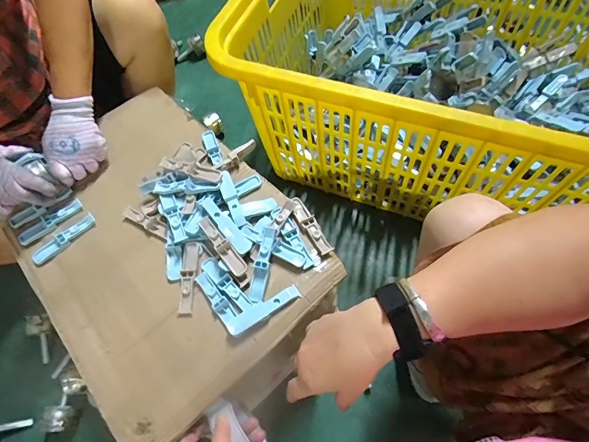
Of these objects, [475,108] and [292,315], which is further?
[475,108]

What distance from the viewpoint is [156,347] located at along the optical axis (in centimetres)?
45.9

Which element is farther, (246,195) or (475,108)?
(475,108)

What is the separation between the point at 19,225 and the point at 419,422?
2.474 ft

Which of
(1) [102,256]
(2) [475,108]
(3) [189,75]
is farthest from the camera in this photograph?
(3) [189,75]

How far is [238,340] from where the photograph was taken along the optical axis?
44.9 cm

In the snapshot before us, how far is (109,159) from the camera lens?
625mm

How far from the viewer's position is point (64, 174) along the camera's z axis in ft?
1.796

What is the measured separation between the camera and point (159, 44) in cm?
68.5

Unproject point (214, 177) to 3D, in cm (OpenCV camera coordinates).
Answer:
(-11.9, -6.5, 52.9)

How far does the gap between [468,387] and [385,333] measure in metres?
0.160

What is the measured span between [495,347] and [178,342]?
1.204ft

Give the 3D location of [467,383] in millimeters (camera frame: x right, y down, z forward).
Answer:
(182, 171, 374)

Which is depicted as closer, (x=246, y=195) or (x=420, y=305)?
(x=420, y=305)

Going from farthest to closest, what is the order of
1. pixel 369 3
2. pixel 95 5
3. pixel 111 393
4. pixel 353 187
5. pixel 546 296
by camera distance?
1. pixel 369 3
2. pixel 353 187
3. pixel 95 5
4. pixel 111 393
5. pixel 546 296

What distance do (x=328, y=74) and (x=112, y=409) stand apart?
2.676 ft

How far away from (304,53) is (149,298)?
752mm

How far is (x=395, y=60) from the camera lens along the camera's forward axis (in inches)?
33.13

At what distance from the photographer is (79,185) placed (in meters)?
0.598

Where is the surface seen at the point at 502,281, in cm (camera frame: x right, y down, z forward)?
(16.2, 4.7, 27.6)

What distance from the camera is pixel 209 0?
1.540m

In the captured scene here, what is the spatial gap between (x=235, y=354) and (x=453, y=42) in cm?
76.3

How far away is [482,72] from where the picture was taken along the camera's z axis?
74.6 centimetres
